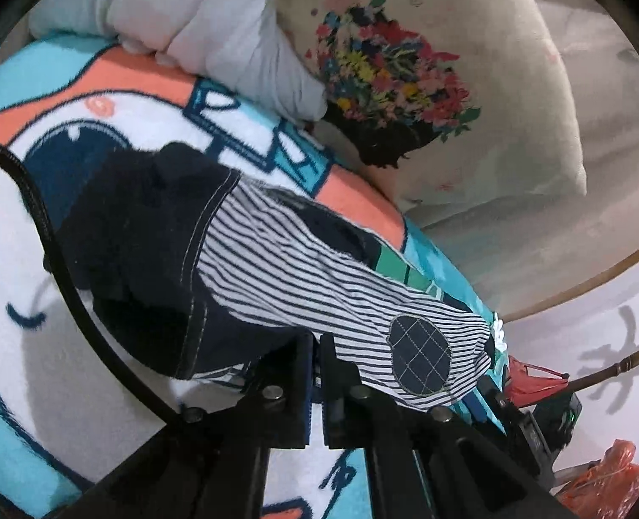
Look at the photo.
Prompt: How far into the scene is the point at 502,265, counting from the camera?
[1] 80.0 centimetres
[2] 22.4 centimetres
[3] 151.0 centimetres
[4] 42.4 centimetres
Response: [4] 42.4 centimetres

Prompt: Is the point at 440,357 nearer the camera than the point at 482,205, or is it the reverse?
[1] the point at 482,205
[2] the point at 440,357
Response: [2] the point at 440,357

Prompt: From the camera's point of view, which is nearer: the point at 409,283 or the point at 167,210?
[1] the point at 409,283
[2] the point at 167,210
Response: [2] the point at 167,210

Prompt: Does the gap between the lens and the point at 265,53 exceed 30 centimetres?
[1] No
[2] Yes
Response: [1] No

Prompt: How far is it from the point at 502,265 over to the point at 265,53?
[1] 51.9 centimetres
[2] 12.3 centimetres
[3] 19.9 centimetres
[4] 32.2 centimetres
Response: [1] 51.9 centimetres

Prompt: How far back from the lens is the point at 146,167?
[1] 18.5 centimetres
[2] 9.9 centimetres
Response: [2] 9.9 centimetres

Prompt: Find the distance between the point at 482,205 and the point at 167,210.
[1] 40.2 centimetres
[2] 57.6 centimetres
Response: [1] 40.2 centimetres

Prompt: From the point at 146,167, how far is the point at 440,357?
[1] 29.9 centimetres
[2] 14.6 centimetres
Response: [1] 29.9 centimetres

